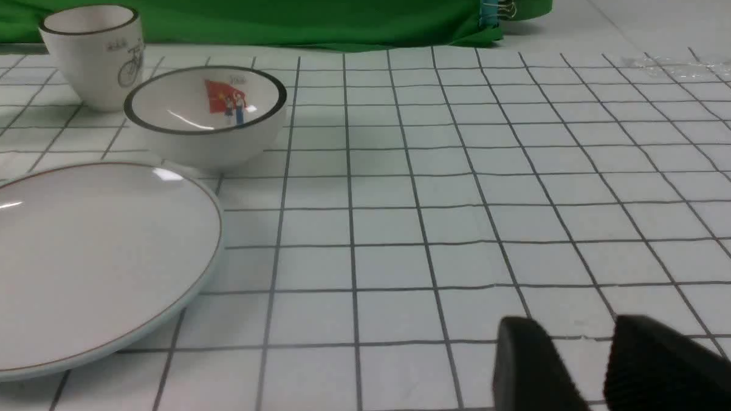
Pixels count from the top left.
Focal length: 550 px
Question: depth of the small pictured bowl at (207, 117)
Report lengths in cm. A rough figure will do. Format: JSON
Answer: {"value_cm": 45}

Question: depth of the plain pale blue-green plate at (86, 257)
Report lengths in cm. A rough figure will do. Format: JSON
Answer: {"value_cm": 34}

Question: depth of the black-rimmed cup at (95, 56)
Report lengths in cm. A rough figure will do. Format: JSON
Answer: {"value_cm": 47}

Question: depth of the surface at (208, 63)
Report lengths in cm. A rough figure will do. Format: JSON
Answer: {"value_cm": 61}

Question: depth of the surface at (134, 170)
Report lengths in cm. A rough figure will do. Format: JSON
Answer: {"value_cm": 40}

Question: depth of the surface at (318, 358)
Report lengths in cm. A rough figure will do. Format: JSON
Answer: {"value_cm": 29}

